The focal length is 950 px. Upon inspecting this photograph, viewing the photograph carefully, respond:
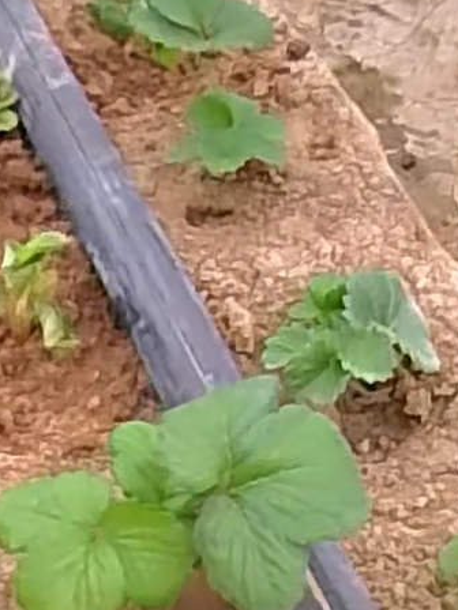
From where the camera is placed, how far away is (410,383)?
17.42 inches

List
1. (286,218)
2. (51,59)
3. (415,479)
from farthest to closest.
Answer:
(51,59) → (286,218) → (415,479)

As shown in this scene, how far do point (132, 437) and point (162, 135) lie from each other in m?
0.262

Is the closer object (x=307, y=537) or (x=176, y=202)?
(x=307, y=537)

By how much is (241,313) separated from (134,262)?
0.058 meters

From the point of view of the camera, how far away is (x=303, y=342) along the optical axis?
1.356ft

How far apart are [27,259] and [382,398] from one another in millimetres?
173

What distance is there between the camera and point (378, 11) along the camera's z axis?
3.814 ft

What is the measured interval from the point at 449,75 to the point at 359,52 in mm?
117

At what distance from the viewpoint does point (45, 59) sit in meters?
0.602

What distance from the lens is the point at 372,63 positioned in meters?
1.105

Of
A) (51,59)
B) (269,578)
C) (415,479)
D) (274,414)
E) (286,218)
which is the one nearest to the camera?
(269,578)

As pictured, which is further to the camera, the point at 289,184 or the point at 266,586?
the point at 289,184

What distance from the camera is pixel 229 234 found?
0.521 m

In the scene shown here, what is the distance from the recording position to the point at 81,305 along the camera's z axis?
495 millimetres

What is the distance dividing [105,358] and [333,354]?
116 mm

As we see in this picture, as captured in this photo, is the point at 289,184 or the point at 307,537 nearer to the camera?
the point at 307,537

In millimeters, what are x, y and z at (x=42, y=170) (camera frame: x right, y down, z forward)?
(-101, -72, 545)

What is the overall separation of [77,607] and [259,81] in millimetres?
392

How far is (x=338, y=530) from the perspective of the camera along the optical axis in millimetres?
292

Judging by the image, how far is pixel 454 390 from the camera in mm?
440

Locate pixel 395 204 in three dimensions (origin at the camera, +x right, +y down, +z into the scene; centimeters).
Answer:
(9.6, -5.6, 54.7)

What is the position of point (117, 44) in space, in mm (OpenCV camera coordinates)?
(-72, -169, 659)
